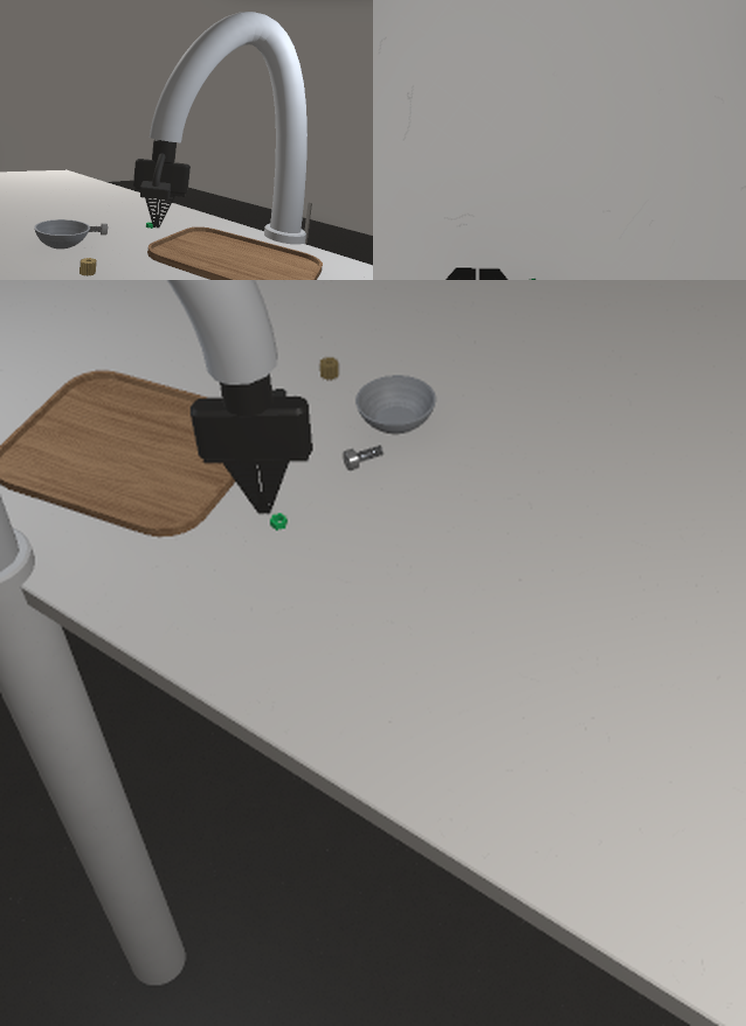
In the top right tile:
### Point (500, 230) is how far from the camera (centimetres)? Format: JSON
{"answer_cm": 9.2}

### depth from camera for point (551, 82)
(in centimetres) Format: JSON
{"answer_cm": 8.4}

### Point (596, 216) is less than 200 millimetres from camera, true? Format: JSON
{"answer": true}

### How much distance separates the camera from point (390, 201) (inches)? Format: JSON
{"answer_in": 3.2}

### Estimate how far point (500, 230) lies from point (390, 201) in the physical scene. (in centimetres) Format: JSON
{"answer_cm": 3.2}

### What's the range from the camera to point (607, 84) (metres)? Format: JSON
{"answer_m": 0.087}

